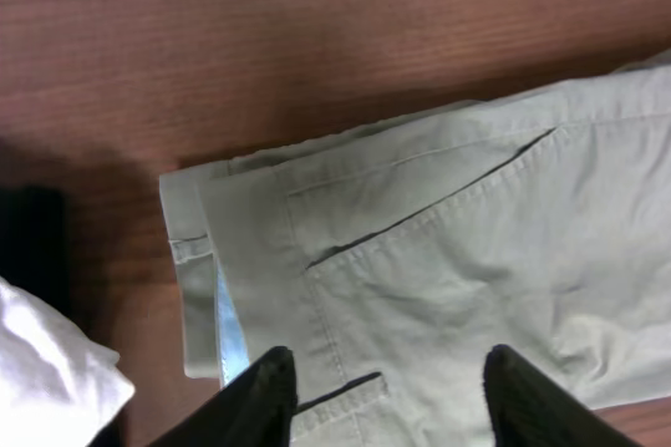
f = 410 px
Q1. How far should the end effector advance along its axis to be level with the white garment seen at (60, 389)?
A1. 1.7 centimeters

Q2. The white garment seen at (60, 389) — how much sideways and how much up or down to line up?
[1] 10.1 centimeters left, 2.7 centimeters down [2] 10.1 centimeters left, 2.7 centimeters up [3] 10.1 centimeters right, 2.7 centimeters up [4] 10.1 centimeters right, 2.7 centimeters down
A2. [1]

